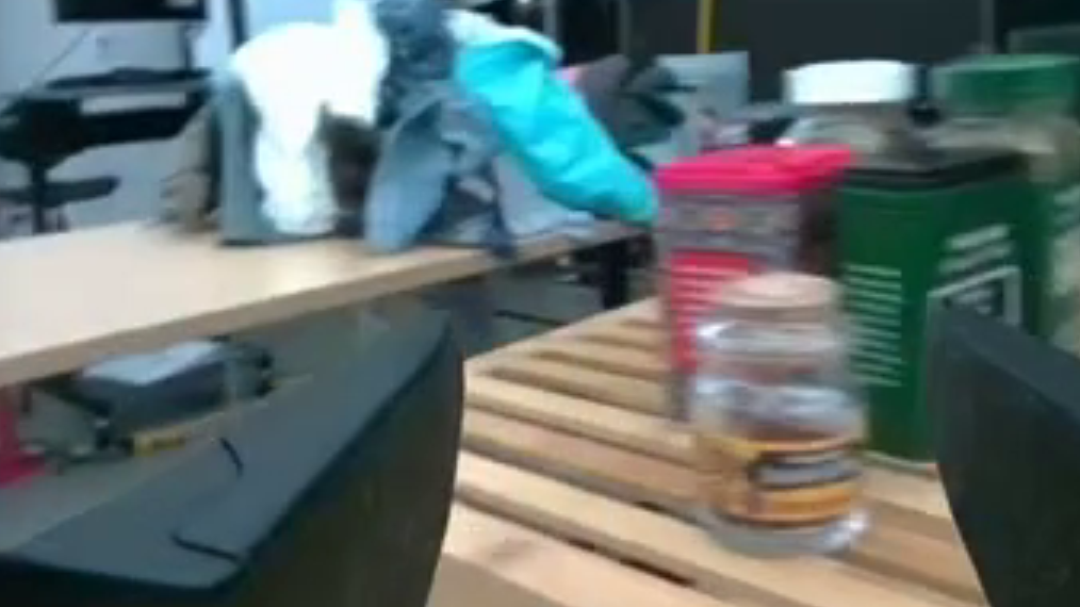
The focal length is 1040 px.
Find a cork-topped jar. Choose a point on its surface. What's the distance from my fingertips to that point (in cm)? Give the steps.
Where the fingertips would meet: pixel (698, 363), depth ≈ 11.0 cm
Cork-topped jar: pixel (774, 420), depth ≈ 23.7 cm
Forward = object depth − fingertip depth = 23.7 − 11.0 = 12.7 cm
Right of the fingertips ≈ 2.9 cm
Down from the fingertips ≈ 3.5 cm
Straight-line distance = √(forward² + right² + down²) = √(12.7² + 2.9² + 3.5²) = 13.5 cm
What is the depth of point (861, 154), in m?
0.347
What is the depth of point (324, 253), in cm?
135.1
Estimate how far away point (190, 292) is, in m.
1.179
